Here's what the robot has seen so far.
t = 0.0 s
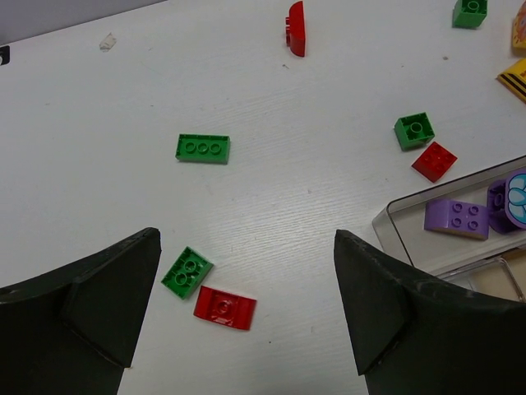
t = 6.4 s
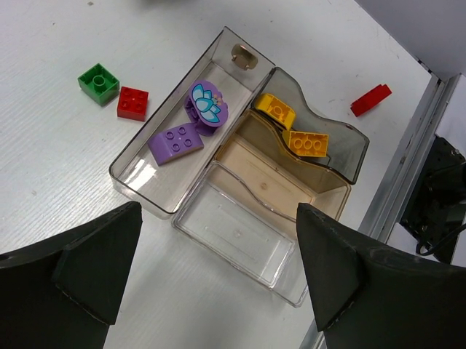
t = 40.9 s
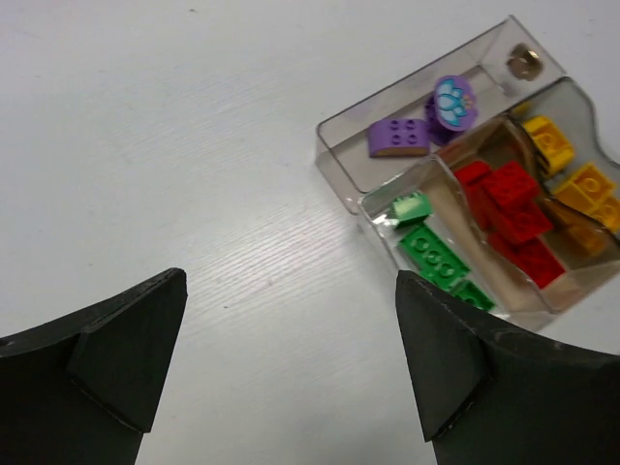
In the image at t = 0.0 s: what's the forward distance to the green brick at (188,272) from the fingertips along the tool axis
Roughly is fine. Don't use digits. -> eighty millimetres
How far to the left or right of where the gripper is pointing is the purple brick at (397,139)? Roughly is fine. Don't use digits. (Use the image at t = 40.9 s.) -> ninety-seven millimetres right
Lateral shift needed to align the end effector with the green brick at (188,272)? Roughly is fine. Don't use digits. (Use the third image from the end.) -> seventy millimetres left
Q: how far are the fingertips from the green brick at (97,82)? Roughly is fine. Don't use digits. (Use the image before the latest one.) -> two hundred sixty-five millimetres
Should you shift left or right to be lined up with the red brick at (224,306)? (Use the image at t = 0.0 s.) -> left
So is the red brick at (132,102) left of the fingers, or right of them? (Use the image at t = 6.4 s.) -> left
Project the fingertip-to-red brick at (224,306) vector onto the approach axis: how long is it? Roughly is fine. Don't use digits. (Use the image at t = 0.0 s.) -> forty-seven millimetres
